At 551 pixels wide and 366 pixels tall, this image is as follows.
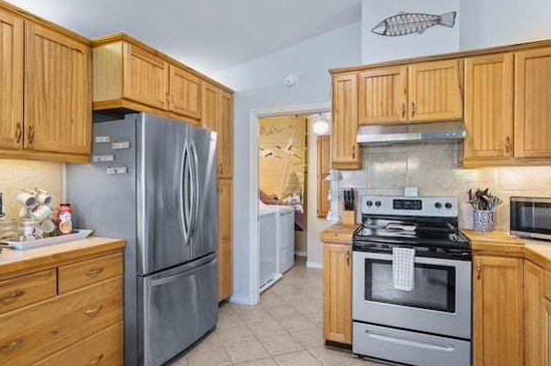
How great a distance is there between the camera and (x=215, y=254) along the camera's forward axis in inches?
112

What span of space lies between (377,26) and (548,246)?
82.0 inches

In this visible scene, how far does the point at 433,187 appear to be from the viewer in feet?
9.35

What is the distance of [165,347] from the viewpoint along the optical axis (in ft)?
7.23

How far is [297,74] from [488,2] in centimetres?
165

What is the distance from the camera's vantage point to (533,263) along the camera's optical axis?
205cm

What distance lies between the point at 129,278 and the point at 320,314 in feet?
6.43

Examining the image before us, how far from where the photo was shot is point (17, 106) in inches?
70.9

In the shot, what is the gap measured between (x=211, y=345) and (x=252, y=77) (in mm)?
2628

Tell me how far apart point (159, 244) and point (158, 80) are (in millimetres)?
1228

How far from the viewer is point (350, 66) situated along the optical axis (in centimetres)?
287

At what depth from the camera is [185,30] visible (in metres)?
2.71

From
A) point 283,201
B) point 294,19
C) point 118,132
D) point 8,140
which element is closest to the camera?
point 8,140

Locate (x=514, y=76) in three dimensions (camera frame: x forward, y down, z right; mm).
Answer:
(2396, -747, 1677)

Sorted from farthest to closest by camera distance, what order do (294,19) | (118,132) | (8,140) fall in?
(294,19), (118,132), (8,140)

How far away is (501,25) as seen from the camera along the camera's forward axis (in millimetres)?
2716

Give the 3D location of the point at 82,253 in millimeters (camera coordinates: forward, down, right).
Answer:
(1839, 408, -1118)

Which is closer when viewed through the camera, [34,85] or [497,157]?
[34,85]

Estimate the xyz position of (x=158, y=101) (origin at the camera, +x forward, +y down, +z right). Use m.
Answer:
(2.45, -0.62, -0.89)

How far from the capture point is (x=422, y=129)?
2.51 metres

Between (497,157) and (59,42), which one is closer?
(59,42)

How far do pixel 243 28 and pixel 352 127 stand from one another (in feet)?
4.24
